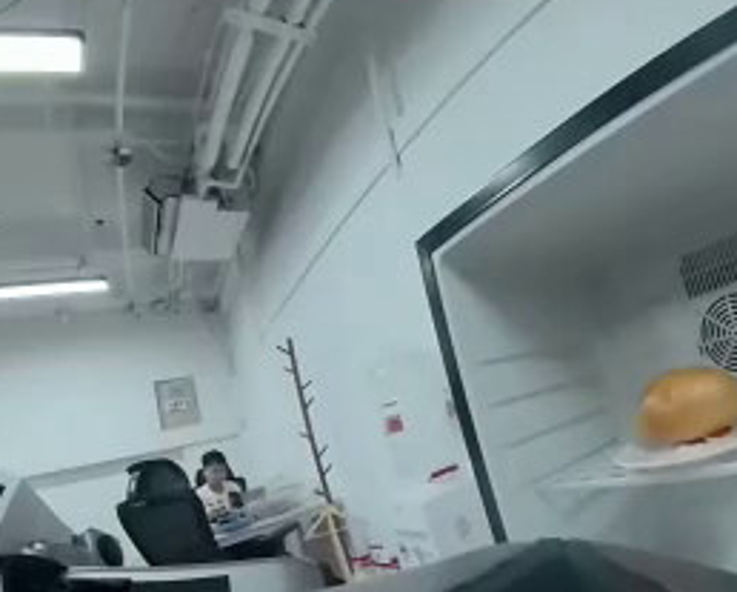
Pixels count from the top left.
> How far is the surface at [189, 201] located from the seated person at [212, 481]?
~1.91 meters
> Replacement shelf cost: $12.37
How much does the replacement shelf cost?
$12.37
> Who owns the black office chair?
Can't tell from the photo.
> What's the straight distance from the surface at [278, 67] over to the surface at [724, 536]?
~2.37 meters
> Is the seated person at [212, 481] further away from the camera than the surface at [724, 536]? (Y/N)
Y
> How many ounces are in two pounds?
There are 32 ounces in two pounds.
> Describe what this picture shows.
A tilted view of a white-walled office shows a bread bun on a white plate inside an open fridge-like compartment, with a person sitting at a desk in the background.
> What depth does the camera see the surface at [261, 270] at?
~3.60 meters
